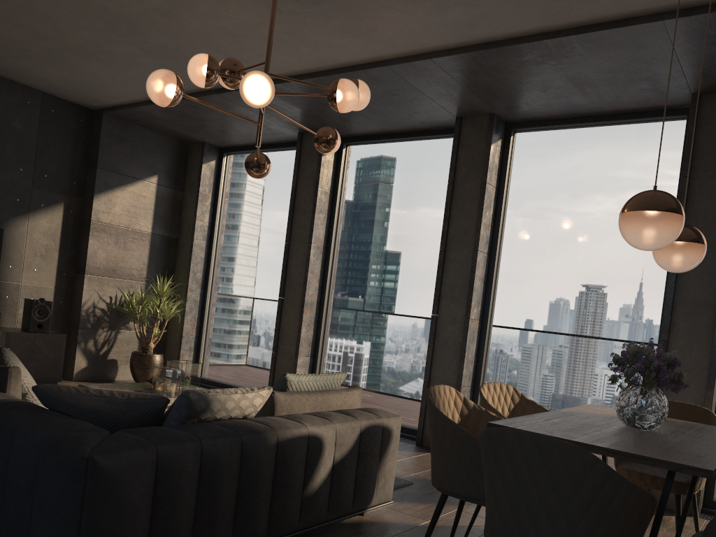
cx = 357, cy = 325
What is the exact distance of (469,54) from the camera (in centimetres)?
428

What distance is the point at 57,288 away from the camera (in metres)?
6.85

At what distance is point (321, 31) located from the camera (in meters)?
4.32

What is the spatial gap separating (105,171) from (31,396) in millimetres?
4568

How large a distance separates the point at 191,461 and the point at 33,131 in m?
5.60

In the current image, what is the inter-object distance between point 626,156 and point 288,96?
2.95m

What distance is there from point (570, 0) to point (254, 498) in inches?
127

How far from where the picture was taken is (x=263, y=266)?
24.0ft

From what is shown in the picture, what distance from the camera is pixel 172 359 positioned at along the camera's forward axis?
7786mm

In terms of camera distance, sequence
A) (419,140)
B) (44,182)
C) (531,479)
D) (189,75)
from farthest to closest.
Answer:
1. (44,182)
2. (419,140)
3. (189,75)
4. (531,479)

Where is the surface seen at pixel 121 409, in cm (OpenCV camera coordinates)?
(-96, 34, 250)

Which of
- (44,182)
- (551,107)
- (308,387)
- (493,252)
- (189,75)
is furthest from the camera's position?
(44,182)

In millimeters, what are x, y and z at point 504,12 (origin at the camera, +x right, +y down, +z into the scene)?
(893, -1903, 3765)

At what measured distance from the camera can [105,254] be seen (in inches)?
278

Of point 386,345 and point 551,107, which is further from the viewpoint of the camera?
point 386,345

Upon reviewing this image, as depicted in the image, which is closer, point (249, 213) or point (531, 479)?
point (531, 479)

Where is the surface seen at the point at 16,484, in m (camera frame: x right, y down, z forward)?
(-1.20, 0.56, 2.16)

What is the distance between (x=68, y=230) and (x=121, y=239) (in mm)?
564

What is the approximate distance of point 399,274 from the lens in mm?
6207

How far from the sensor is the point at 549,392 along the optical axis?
5.27 m

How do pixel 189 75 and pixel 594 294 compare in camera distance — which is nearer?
pixel 189 75

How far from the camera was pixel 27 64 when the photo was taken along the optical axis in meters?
5.73

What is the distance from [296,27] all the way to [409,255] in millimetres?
2491
